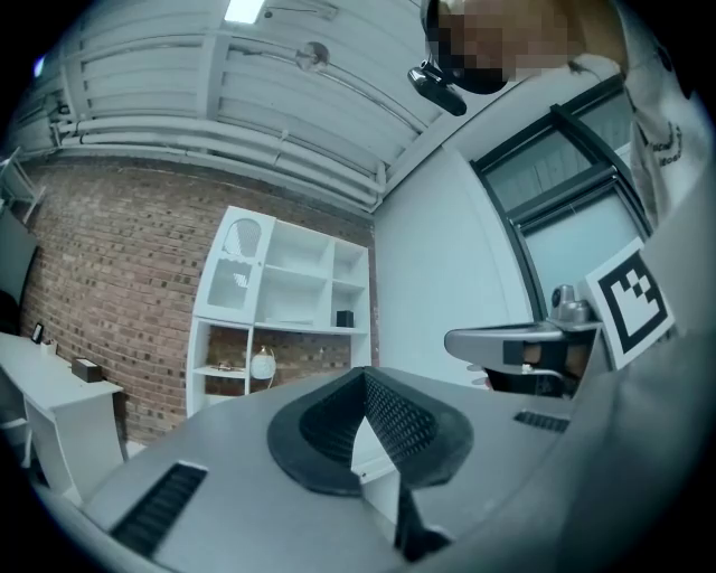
further back: the white globe ornament at 263,365 or the spot at 279,257:
The spot at 279,257.
distance camera to the small dark box at 345,318:
1089 mm.
depth at the spot at 471,210:
946 mm.
Euclidean distance the small dark box at 345,318 to the white globe ornament at 263,365:
556 mm.
measured depth of the spot at 272,180:
1347 mm.
range to the spot at 422,174:
1384 mm.
distance between the spot at 366,189 and the spot at 243,190:
1152 mm.
